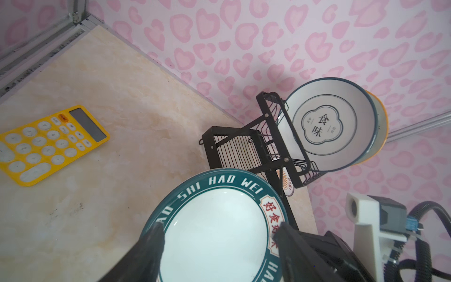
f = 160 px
Query: Answer left or right: which side of the hand is the lettered plate near [332, 115] on in the photo?
Result: Right
Query: Are the parallel jaws to the left of the yellow calculator?
Result: No
Query: Moving 0.2 m along the pointing direction, do the gripper's fingertips overshoot the lettered plate near [332, 115]?
Result: No
